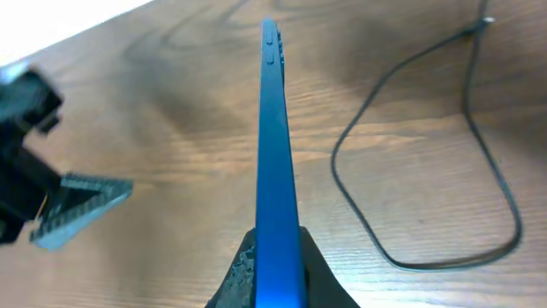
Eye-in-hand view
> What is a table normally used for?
A table is normally used to hold things at a convenient height for working or eating.
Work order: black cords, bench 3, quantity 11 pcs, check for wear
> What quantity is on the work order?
11 pcs
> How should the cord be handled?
Gently, without kinking or yanking it.
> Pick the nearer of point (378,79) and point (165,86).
Out of point (378,79) and point (165,86), closest to the camera is point (378,79).
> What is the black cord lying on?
The black cord is lying on a brown surface with a wood grain.
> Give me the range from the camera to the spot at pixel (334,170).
Looking through the camera, the spot at pixel (334,170) is about 357 millimetres away.
